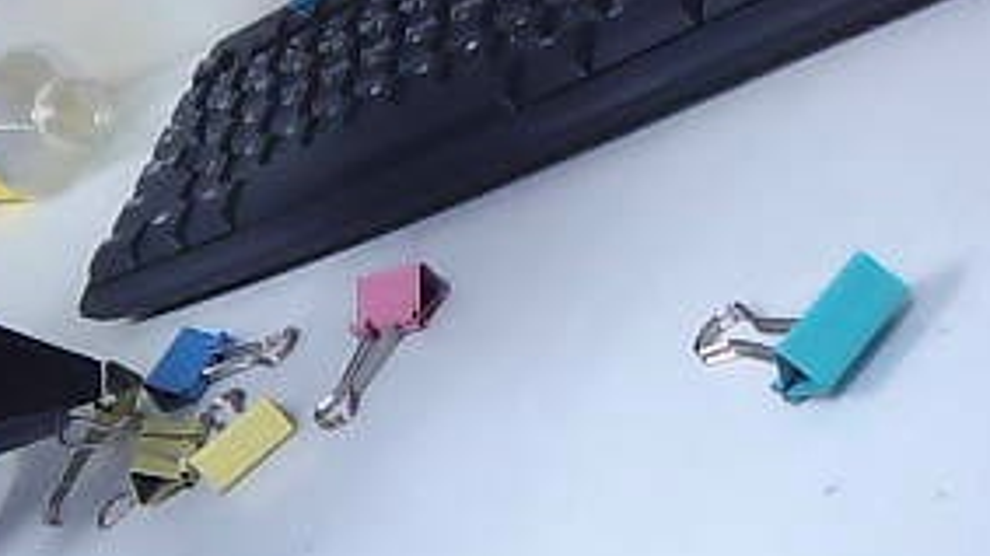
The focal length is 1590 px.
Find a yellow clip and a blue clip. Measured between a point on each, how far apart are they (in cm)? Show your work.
Yellow clip: pixel (257, 431), depth ≈ 40.7 cm
Blue clip: pixel (827, 344), depth ≈ 28.0 cm
Difference in the image plane ≈ 12.3 cm
Depth difference = 40.7 - 28.0 = 12.7 cm
Distance = sqrt(difference in the image plane^2 + depth difference^2) = sqrt(12.3^2 + 12.7^2) = 17.7 cm
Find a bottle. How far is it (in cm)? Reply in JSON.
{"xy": [8, 131], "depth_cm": 71.5}
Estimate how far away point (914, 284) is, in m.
0.29
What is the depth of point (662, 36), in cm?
39.9
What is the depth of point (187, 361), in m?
0.46
